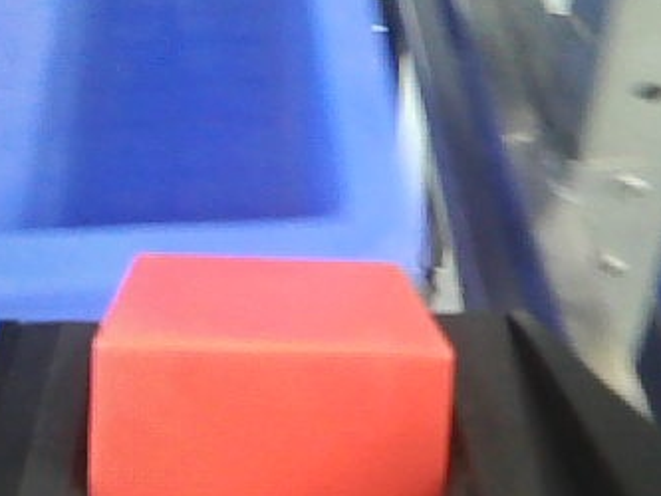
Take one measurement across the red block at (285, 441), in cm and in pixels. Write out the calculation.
True span ≈ 3.2 cm
Edge pixels: (90, 441), (447, 441)
Span in the image = 447 - 90 = 357 px
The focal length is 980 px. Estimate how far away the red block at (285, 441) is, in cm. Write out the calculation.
Depth = focal length × true span / span in the image = 980 × 3.2 / 357 = 8.8 cm
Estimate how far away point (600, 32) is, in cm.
40.3
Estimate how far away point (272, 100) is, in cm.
51.7
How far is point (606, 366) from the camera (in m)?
0.37
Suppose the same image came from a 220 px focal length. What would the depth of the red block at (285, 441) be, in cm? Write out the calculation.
Depth = focal length × true span / span in the image = 220 × 3.2 / 357 = 2.0 cm
